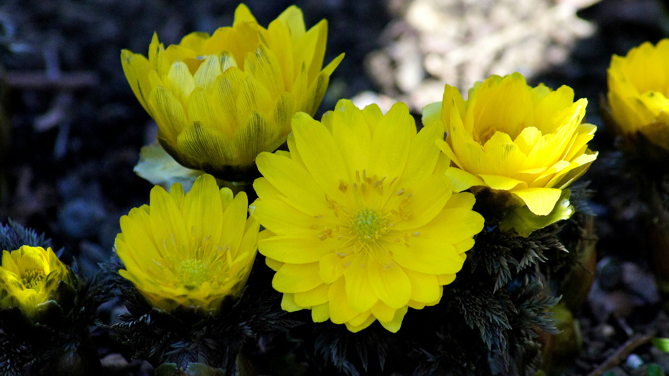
> how long is the yellow petal at (320, 154)
Measure in centimeters.
1.8 centimetres.
> Any idea how far the green sepal at (535, 221) is from the yellow petal at (320, 154) in centimeters?
4.1 centimetres.
> Quick check: width of the yellow petal at (320, 154) in centimeters?
0.7 centimetres.
> In this picture, how far from the camera is the yellow flower bud at (231, 88) in centimeters?
15.1 centimetres.
